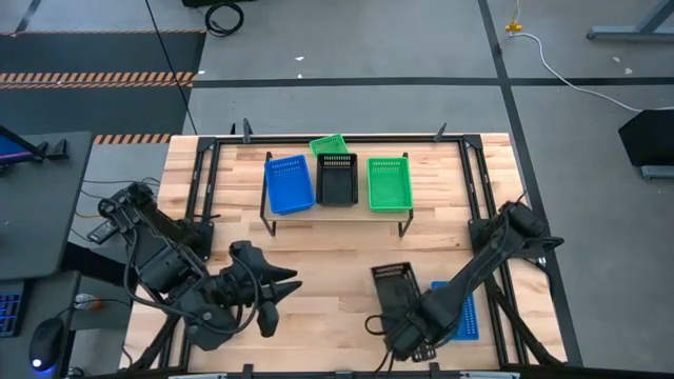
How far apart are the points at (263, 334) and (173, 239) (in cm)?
47.3
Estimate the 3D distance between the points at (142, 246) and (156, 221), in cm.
27.1
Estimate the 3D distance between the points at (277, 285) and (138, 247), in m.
0.23
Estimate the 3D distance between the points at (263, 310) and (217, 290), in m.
0.08
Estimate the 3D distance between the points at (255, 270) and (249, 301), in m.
0.07
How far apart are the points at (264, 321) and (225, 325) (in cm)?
6.4
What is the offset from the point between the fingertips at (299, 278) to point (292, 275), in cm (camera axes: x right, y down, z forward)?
-1.5, -0.5, 0.4
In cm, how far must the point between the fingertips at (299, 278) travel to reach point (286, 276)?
2.4
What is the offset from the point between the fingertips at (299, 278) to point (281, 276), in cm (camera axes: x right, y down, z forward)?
-3.3, -0.5, -0.4
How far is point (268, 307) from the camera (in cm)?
52.7
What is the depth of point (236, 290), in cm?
53.9
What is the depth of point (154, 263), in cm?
48.9
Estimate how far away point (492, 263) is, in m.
0.61
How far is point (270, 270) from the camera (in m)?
0.61
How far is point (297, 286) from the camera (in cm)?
61.8
